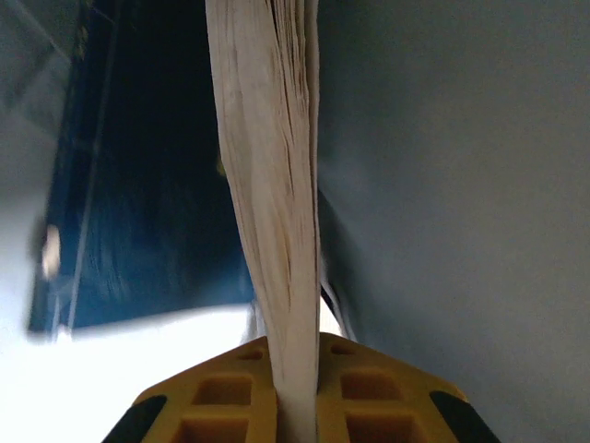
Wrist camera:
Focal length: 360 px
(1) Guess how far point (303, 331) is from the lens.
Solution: 2.5 in
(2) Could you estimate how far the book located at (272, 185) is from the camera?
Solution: 2.6 in
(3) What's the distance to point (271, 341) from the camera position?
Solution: 2.6 in
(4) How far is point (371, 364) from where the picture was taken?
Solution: 2.9 in
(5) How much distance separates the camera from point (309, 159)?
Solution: 2.5 in
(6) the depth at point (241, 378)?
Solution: 2.8 in
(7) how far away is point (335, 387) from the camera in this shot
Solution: 2.6 in
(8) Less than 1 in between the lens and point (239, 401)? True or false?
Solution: False
